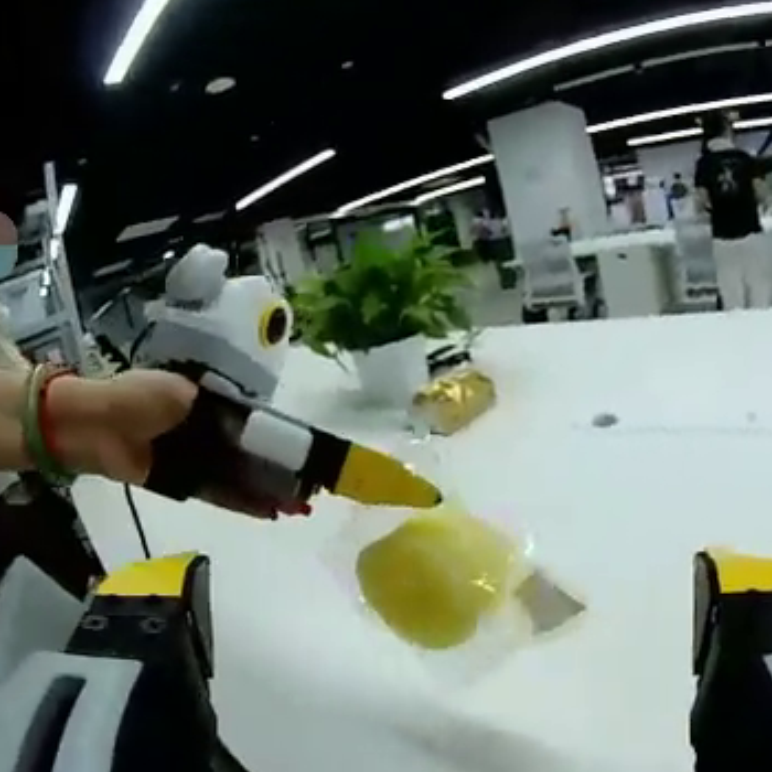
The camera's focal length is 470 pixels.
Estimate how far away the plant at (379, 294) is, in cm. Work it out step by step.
True span ≈ 19.3 cm
Opposite edges: (370, 244), (388, 344)
Span in pixels = √((388 − 370)² + (344 − 244)²) = 102 px
Depth = focal length × true span / span in pixels = 470 × 19.3 / 102 = 88.9 cm
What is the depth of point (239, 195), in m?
4.942
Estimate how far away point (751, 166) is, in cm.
214.0
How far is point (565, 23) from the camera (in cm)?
297.4
